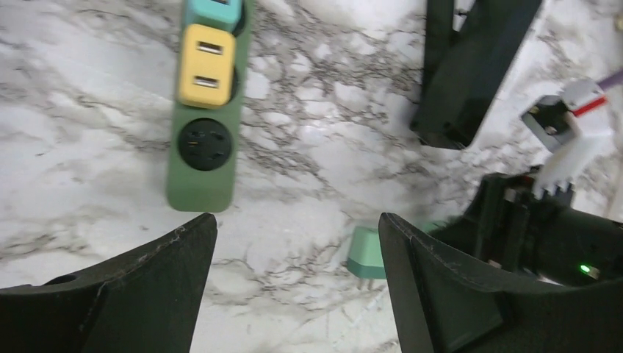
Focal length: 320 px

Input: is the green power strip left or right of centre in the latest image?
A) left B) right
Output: A) left
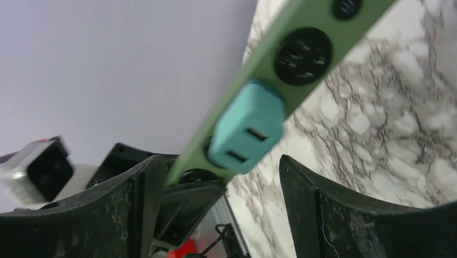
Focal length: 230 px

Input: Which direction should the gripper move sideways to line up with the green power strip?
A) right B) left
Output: A) right
